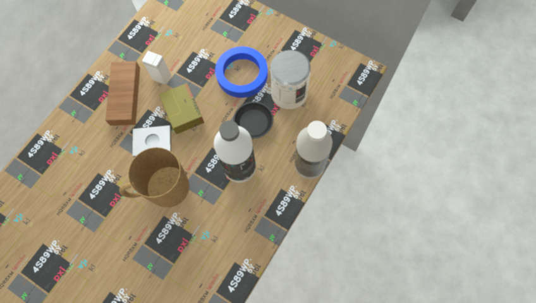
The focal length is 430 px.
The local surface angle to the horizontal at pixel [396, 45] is 90 deg.
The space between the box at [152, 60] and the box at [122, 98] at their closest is 29 mm.
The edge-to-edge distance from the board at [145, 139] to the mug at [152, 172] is 26 mm.
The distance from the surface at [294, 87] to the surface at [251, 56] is 161 mm.
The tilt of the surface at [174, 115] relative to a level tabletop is 0 deg.
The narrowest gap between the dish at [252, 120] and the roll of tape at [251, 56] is 19 mm.
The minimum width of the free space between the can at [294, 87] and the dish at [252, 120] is 20 mm.
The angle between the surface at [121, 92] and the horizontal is 0 deg.
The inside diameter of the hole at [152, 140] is 29 mm.
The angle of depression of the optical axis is 70 deg.
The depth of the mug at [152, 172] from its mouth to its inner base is 97 mm.
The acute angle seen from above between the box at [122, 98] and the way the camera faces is 3 deg.
